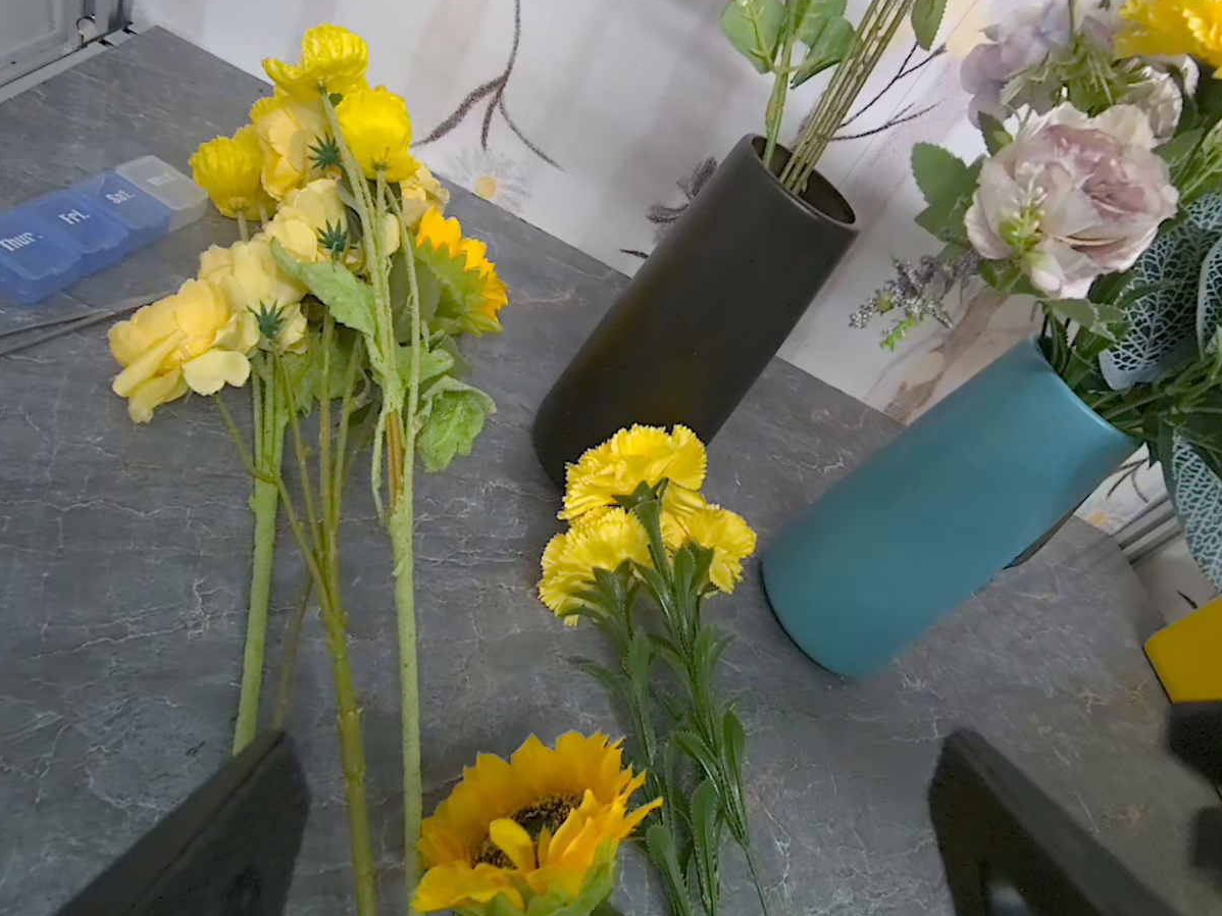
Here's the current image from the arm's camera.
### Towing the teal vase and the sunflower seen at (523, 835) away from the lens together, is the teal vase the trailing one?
no

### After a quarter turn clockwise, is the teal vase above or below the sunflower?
below

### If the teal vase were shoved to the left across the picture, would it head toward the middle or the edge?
the middle

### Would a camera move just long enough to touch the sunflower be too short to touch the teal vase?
yes

